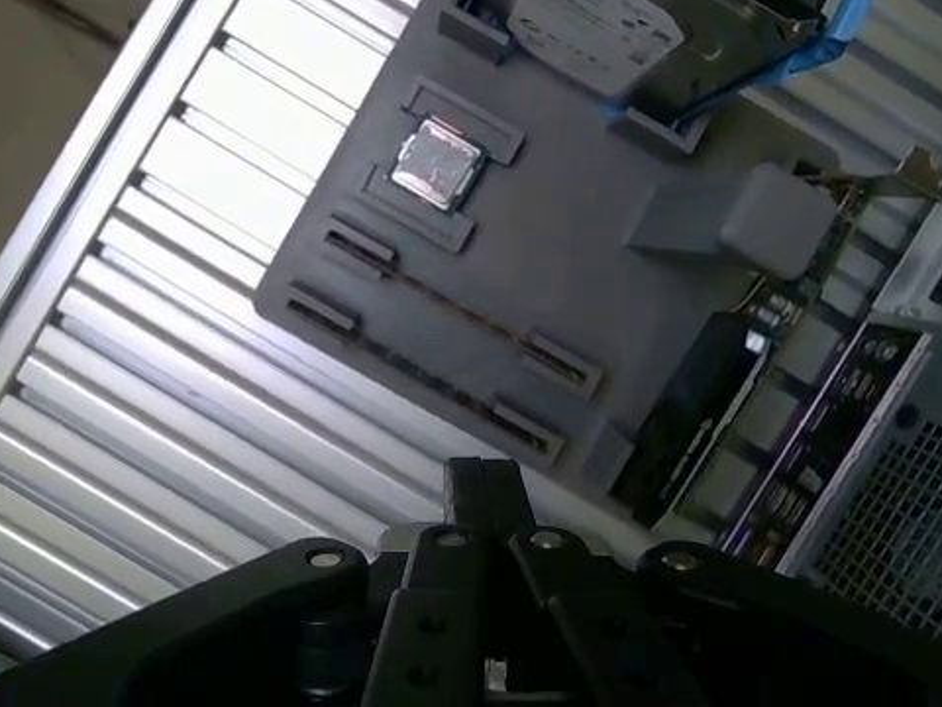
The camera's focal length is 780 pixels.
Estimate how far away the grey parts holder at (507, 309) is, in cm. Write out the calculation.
Real size ≈ 16.3 cm
Opposite edges: (439, 412), (608, 116)
Apparent size = √((608 - 439)² + (412 - 116)²) = 341 px
Depth = focal length × real size / apparent size = 780 × 16.3 / 341 = 37.3 cm
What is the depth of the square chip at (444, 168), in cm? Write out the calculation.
Real size ≈ 3.6 cm
Opposite edges: (402, 144), (470, 183)
Apparent size = √((470 - 402)² + (183 - 144)²) = 78 px
Depth = focal length × real size / apparent size = 780 × 3.6 / 78 = 36.0 cm
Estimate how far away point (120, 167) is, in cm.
37.4
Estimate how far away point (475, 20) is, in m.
0.33
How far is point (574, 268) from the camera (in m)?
0.37
